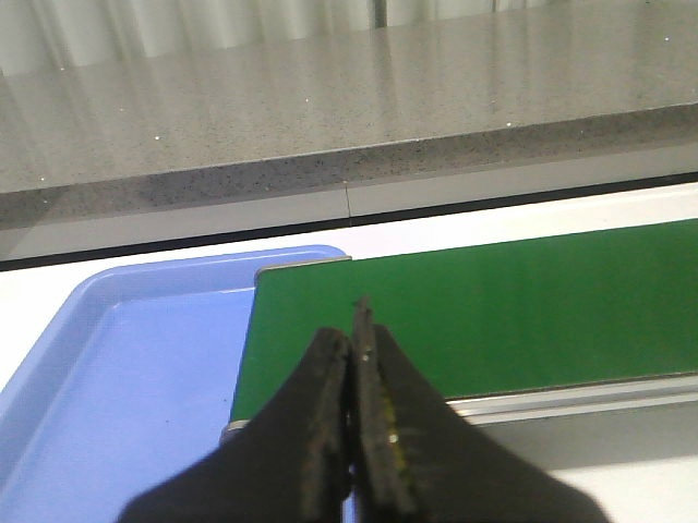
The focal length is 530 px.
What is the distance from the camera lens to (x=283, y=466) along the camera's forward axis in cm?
6.7

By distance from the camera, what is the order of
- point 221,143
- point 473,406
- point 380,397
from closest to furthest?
point 380,397 < point 473,406 < point 221,143

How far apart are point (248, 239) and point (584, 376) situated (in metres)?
0.41

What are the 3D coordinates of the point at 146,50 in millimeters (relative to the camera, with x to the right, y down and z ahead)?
(-402, -370, 1067)

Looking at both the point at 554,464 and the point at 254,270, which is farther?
the point at 254,270

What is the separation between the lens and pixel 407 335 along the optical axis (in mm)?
347

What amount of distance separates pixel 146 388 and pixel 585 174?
0.48 meters

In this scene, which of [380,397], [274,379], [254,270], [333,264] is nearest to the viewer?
[380,397]

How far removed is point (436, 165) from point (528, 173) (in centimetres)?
10.0

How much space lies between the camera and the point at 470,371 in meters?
0.32

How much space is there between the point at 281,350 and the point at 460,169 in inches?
12.53

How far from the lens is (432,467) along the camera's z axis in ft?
0.22

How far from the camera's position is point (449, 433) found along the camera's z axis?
0.244ft

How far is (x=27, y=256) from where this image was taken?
0.62 meters

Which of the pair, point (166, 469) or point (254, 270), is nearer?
point (166, 469)

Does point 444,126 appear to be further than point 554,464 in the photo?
Yes

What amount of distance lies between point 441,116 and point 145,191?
1.105ft

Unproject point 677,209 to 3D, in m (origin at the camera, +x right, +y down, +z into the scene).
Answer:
(0.338, -0.028, 0.556)

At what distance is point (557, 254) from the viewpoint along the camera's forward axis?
40.0 cm

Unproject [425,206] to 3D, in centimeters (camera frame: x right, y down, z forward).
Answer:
(8.6, -3.5, 60.5)

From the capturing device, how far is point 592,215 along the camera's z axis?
0.57 m

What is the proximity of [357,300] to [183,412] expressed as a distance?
15.5cm

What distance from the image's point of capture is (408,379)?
90 mm
